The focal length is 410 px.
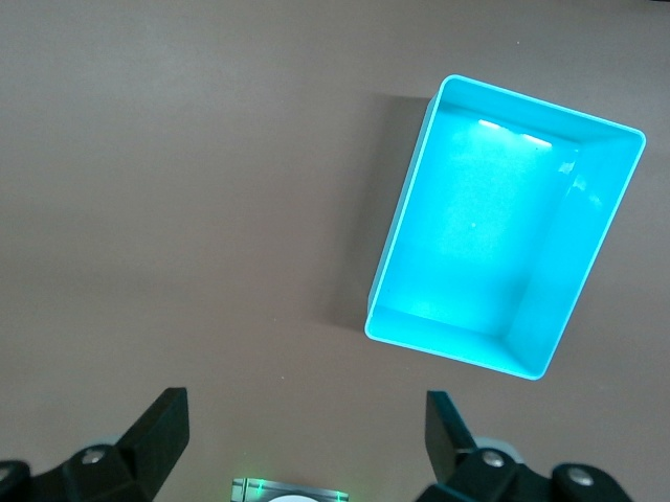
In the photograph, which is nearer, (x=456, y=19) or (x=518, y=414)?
(x=456, y=19)

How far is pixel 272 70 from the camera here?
528 mm

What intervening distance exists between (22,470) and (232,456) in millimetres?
624

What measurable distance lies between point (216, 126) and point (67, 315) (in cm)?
36.6

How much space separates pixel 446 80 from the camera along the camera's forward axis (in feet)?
1.39

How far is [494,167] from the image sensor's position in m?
0.55

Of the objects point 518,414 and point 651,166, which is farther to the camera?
point 518,414

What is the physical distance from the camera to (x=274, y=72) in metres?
0.53

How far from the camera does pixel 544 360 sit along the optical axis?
50.1 cm

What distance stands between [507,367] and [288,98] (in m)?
0.45

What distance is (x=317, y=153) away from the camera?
551 millimetres

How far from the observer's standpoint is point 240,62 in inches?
20.69

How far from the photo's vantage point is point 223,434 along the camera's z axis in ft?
2.14

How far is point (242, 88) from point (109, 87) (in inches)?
6.98

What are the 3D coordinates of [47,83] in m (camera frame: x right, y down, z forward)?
(-0.385, -0.225, 0.532)

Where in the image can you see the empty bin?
[393,246]

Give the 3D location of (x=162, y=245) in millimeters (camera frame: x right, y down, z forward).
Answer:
(-251, -11, 581)

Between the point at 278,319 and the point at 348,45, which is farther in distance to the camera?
the point at 278,319
